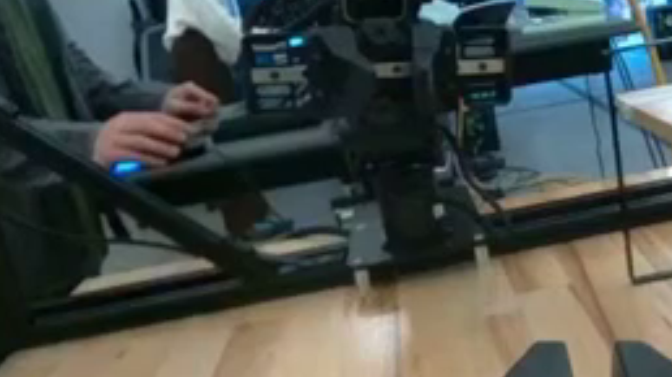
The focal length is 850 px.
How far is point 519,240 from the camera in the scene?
29.90 inches

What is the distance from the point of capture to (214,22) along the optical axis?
3182 mm

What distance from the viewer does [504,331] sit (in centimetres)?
59.5

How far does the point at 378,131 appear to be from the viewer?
2.366 ft

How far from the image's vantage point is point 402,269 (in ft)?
2.50

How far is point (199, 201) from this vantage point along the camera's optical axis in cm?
120.3

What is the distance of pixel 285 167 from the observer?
1.19m

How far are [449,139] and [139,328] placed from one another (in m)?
0.32

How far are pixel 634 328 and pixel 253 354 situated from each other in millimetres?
289

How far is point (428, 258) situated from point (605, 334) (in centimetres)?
22.1

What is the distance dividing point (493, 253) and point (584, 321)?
0.18m

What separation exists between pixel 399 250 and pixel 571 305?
183mm

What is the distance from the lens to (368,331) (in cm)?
65.4

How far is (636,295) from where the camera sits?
1.963 feet

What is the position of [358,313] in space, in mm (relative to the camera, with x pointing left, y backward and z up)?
(-20, -695, -103)

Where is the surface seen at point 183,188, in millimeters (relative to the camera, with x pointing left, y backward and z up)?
(196, -1196, -2)

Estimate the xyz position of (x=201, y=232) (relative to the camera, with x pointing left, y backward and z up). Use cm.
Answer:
(11.2, -77.4, -4.0)
